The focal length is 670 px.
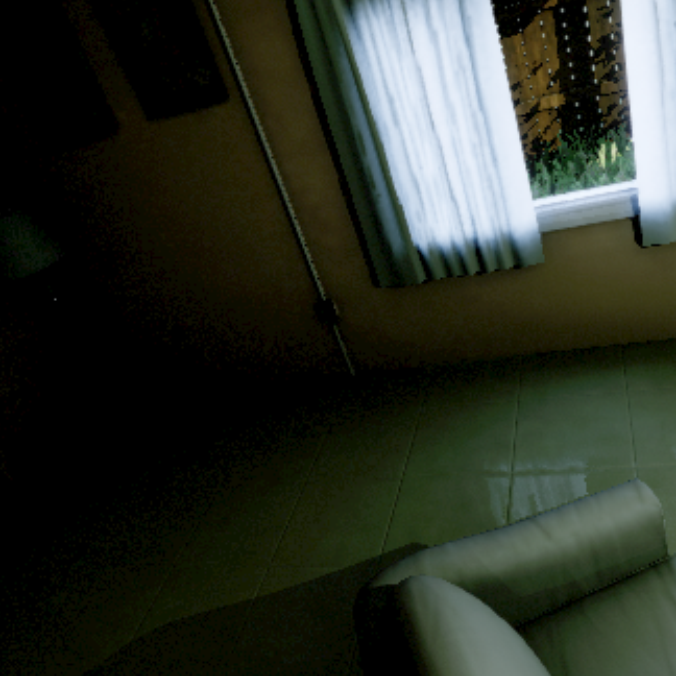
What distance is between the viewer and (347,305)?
3759 mm

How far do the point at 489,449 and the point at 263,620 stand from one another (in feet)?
4.02

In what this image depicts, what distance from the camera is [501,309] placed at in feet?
11.5

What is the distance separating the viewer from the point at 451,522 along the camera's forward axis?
110 inches

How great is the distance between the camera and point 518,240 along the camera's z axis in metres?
3.19

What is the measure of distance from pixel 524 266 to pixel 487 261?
0.60ft

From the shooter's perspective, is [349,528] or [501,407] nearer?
[349,528]

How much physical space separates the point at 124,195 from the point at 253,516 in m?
1.92

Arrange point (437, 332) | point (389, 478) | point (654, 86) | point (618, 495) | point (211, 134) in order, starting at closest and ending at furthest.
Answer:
point (618, 495)
point (654, 86)
point (389, 478)
point (211, 134)
point (437, 332)

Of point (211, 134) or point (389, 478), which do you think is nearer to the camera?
point (389, 478)

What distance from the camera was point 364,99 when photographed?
3.02 meters

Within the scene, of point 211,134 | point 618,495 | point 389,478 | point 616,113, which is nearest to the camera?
point 618,495

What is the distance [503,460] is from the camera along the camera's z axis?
299cm

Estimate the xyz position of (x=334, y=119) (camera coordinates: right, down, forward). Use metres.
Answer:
(-0.01, -1.04, 3.12)

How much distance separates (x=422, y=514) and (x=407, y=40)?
2033mm

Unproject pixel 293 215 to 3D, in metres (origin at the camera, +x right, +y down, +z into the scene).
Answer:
(-0.23, -0.65, 3.50)

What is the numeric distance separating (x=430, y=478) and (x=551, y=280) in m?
1.17

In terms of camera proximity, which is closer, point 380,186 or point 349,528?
point 349,528

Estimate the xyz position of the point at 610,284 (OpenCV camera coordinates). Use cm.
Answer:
(134, -27, 325)

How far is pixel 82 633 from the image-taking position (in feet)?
9.68

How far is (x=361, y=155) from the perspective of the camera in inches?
125

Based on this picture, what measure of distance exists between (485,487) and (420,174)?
1.47 m

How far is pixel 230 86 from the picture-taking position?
323 centimetres
